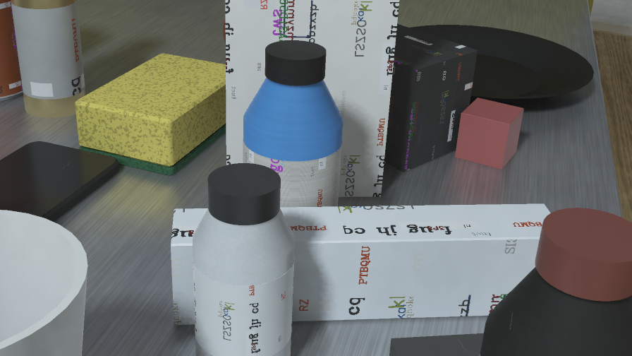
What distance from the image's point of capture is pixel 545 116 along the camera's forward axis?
0.648m

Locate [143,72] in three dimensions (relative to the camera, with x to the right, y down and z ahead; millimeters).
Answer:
(-125, -76, 583)

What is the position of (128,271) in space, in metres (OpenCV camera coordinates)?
(-0.100, 0.050, 0.431)

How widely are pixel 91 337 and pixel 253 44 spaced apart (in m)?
0.186

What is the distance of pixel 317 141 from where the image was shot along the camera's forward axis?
1.296 ft

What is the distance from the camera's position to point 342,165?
502mm

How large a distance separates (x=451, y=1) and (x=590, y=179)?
44.7cm

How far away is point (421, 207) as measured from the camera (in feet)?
1.350

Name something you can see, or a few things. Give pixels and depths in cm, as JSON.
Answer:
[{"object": "sponge", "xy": [156, 114], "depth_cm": 51.8}, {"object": "bottle", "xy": [243, 265], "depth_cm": 32.6}, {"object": "cube", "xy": [489, 133], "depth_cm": 55.3}, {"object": "box", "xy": [389, 259], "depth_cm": 38.7}]

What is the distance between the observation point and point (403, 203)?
1.674ft

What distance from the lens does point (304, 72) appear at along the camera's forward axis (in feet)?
1.270

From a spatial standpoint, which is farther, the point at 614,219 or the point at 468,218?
the point at 468,218

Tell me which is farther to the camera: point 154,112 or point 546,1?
point 546,1

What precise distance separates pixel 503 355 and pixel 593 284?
36mm

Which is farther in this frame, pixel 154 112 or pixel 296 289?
pixel 154 112

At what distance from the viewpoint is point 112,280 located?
423mm

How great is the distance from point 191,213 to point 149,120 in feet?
0.454

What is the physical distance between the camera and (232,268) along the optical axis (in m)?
0.326
